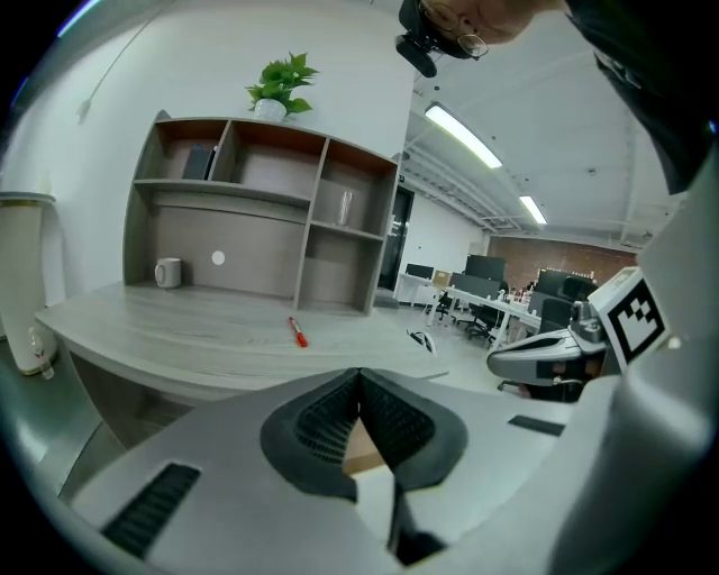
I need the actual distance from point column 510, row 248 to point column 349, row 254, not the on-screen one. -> Around 542.5 cm
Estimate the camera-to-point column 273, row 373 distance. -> Around 22.4 cm
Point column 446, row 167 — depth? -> Around 225.6 cm
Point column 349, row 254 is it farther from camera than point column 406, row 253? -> No
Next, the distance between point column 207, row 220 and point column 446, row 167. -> Around 316.5 cm
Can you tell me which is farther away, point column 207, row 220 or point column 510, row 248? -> Point column 510, row 248
